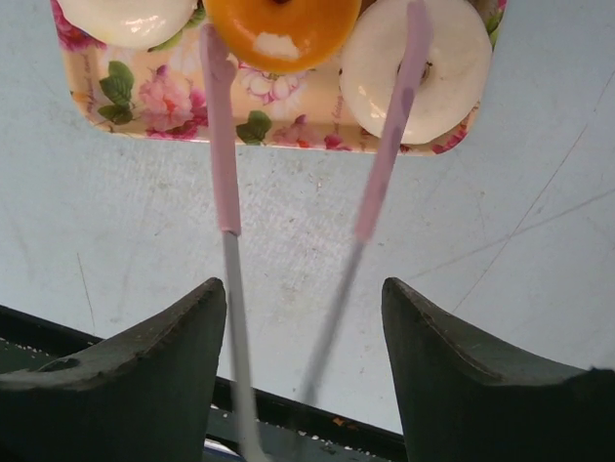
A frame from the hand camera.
- Would turning the camera left reduce the error in centring the tray seen at column 137, row 92?
= yes
- Because of the tray seen at column 137, row 92, which side of the frame is the safe lane, left or right?
= right
